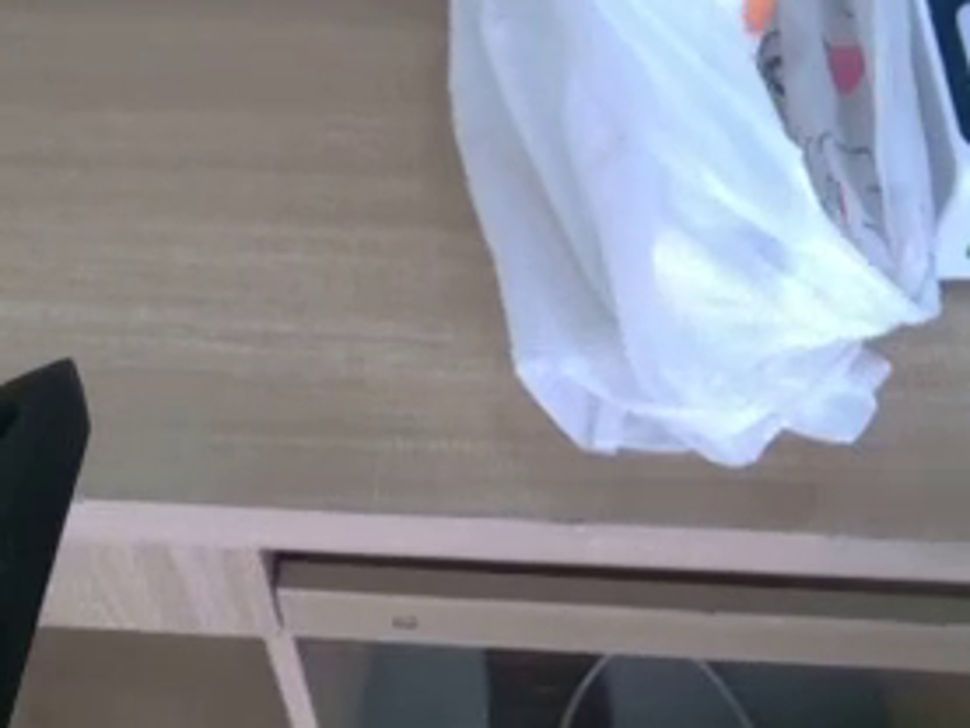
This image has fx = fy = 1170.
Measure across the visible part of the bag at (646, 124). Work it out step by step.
Physical size ≈ 16.2 cm
Opposite edges: (460, 148), (916, 91)
Size in pixels = √((916 − 460)² + (148 − 91)²) = 460 px
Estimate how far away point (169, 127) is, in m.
0.48
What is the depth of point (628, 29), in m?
0.33
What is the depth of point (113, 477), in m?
0.39
